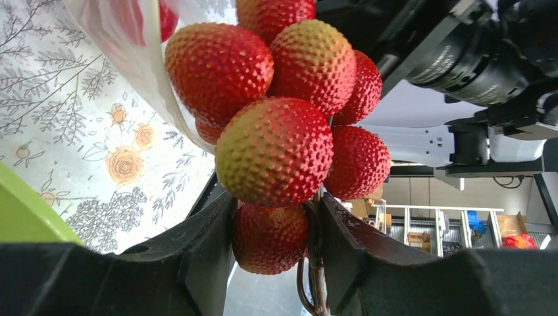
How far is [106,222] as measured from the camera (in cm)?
27.9

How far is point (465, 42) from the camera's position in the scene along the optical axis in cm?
17.4

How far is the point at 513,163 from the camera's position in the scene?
1.327ft

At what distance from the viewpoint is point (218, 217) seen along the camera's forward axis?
0.103 m

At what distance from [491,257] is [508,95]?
23.7 centimetres

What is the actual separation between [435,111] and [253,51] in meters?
0.466

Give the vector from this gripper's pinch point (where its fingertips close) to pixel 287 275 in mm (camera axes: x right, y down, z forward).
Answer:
(19, 240, 489)

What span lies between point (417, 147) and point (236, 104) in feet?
1.366

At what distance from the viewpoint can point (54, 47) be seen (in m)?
0.244

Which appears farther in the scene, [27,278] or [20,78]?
[20,78]

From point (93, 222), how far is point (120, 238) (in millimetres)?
34

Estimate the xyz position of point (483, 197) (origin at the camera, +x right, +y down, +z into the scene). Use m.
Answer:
(2.692, 0.488, 3.713)

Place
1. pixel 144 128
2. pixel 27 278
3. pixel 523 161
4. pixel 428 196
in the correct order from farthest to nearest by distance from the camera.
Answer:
pixel 428 196
pixel 523 161
pixel 144 128
pixel 27 278

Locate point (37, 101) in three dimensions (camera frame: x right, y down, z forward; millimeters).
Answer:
(-201, -49, 232)

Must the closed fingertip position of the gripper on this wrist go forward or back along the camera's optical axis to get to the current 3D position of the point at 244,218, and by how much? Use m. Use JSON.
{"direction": "back", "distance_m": 0.027}

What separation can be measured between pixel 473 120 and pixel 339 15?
0.395 meters

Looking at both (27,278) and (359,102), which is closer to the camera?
(27,278)

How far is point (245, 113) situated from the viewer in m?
0.091

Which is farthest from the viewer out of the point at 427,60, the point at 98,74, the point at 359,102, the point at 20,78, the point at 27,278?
the point at 98,74

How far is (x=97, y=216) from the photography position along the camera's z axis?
0.271 meters

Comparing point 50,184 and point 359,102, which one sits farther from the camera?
point 50,184

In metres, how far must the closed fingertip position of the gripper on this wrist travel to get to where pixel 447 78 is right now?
0.143

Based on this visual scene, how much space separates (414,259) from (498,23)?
0.655ft

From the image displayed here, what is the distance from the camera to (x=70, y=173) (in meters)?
0.252

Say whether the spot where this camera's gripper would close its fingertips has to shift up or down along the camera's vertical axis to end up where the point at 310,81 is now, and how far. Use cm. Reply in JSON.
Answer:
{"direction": "up", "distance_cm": 4.7}

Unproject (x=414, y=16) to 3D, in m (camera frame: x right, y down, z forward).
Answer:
(0.073, -0.079, 0.154)

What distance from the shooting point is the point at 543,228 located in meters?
3.403
